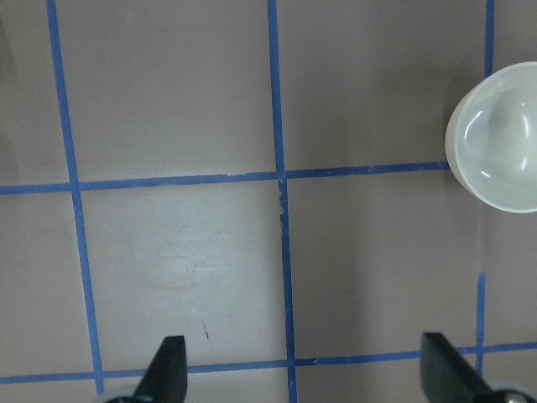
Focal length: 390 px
does the bowl at pixel [498, 138] fall within 30 inches of gripper tips
True or false?
=> true
